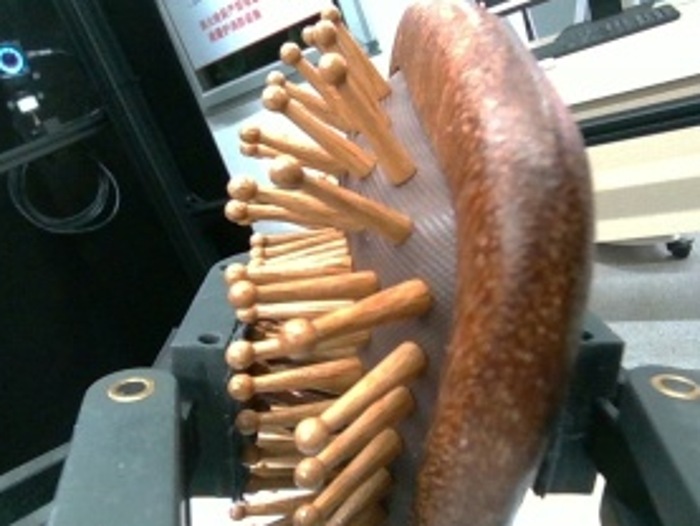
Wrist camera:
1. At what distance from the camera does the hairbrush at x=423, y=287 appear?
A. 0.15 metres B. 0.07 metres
B
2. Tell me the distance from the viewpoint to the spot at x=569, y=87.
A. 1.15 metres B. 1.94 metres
A
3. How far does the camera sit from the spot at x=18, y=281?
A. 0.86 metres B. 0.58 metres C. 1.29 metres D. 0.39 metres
C
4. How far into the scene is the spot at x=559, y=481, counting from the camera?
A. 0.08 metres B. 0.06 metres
A
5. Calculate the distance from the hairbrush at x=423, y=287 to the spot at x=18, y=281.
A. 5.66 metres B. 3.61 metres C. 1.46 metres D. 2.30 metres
C
